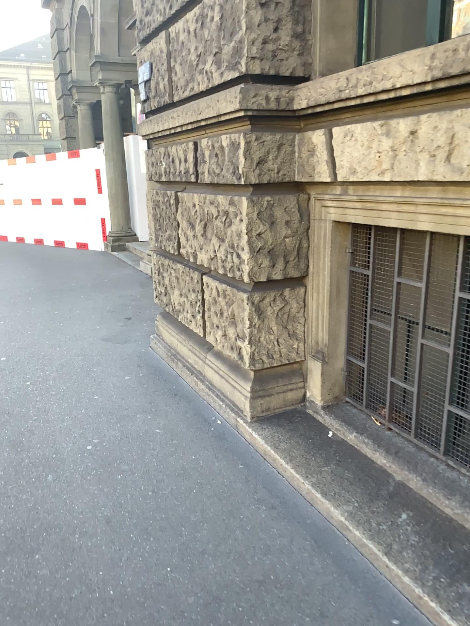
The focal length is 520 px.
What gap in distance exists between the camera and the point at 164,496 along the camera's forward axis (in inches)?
95.6

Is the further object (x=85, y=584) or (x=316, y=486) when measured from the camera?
(x=316, y=486)

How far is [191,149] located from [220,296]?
94 cm

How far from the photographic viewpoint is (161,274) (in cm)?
410

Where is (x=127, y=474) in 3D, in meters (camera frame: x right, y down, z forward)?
(-0.54, 0.85, 2.62)

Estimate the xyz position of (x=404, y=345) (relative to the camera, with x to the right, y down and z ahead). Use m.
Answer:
(0.80, 0.18, 2.43)

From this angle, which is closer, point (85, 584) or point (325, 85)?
point (85, 584)

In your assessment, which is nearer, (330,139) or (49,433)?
(330,139)

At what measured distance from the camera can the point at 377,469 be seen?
2.36 meters

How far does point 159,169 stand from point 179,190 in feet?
1.15

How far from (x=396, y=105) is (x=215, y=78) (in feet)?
3.60

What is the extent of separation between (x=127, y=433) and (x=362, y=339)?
1.45m

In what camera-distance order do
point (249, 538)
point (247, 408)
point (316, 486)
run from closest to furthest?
1. point (249, 538)
2. point (316, 486)
3. point (247, 408)

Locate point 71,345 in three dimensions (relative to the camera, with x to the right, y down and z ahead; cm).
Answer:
(-146, 35, 465)

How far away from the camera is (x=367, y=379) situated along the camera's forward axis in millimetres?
2795

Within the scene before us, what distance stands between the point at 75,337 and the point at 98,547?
9.72ft

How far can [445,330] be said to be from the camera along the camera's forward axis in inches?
86.3

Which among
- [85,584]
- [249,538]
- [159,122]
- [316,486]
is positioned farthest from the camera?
[159,122]

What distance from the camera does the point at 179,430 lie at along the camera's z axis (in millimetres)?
3039

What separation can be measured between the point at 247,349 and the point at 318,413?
0.52 meters

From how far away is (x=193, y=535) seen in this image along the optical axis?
7.09ft

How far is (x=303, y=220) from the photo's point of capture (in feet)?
8.91

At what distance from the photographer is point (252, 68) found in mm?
2549
